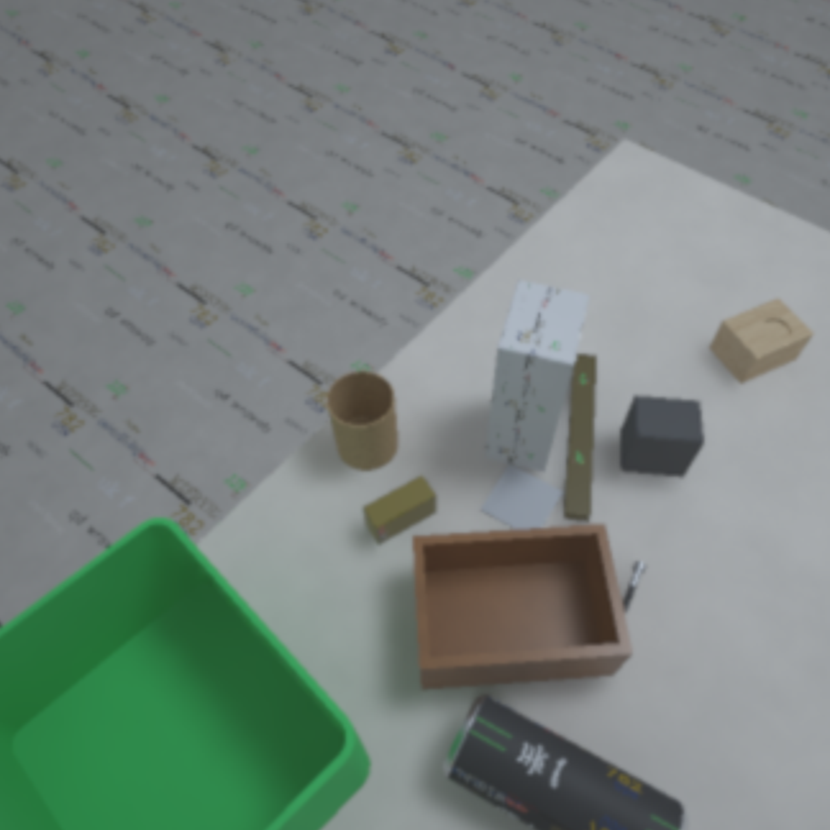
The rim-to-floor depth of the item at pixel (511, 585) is 0.05 meters.
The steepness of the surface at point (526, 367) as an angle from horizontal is 89°.
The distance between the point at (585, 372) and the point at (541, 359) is 0.16 meters.
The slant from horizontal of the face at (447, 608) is 0°.
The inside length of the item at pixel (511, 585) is 0.12 meters.
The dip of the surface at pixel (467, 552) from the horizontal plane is 88°.
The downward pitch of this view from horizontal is 56°.
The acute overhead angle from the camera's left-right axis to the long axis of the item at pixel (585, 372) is 81°.
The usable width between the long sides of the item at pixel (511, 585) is 0.07 meters.
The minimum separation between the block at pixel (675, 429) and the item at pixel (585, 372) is 0.02 meters.
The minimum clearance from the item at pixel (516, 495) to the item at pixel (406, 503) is 0.03 meters.
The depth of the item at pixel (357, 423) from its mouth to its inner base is 0.06 meters.
